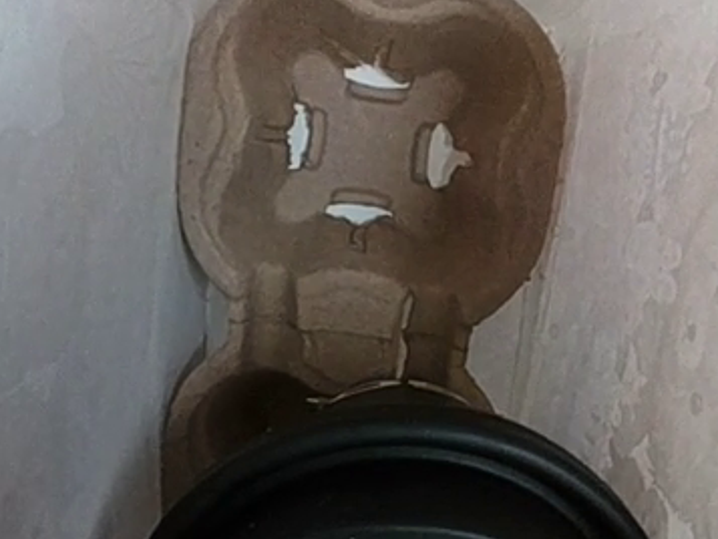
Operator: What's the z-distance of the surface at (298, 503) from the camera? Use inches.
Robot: 3.2 in
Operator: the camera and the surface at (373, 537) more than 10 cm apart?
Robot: Nope
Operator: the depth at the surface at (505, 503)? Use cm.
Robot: 8.2 cm
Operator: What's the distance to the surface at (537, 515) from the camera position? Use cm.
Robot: 8.3 cm
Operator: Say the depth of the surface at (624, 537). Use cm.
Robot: 8.6 cm
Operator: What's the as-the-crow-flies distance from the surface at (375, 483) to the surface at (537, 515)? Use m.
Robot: 0.022 m
